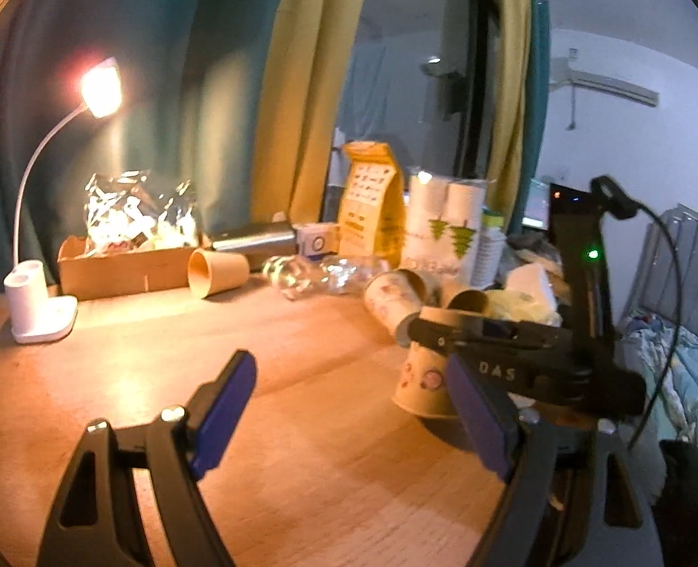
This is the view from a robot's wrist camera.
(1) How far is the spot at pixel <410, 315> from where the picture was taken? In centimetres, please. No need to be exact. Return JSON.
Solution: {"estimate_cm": 33}
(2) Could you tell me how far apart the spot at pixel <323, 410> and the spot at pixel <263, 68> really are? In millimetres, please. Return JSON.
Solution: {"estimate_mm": 486}
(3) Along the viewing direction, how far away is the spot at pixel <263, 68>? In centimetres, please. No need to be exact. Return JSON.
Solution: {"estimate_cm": 37}
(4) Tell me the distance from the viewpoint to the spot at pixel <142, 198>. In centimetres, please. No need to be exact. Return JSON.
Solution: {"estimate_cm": 37}
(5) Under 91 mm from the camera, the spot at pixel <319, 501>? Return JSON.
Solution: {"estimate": false}
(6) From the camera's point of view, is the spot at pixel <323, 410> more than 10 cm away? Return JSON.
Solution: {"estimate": true}
